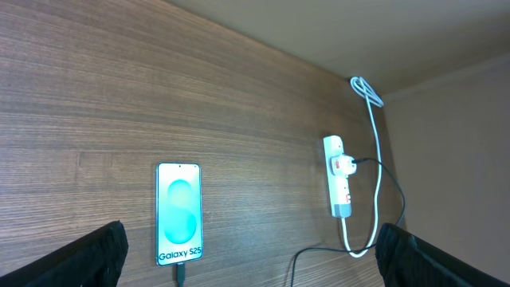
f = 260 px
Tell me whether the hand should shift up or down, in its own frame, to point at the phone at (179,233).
Down.

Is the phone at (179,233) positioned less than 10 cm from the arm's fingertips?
No.

